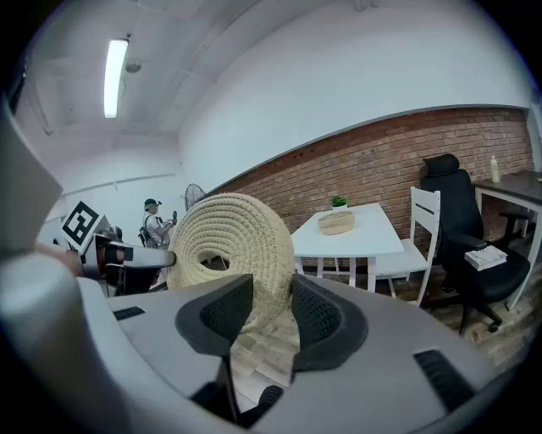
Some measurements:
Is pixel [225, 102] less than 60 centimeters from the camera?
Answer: no
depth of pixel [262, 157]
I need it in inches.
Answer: 53.5 inches
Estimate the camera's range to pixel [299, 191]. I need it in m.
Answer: 1.370 meters
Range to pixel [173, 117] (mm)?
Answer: 1926 millimeters
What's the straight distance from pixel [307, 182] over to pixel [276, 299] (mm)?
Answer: 1311 millimeters
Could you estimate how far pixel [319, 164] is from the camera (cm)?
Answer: 117.2 centimeters
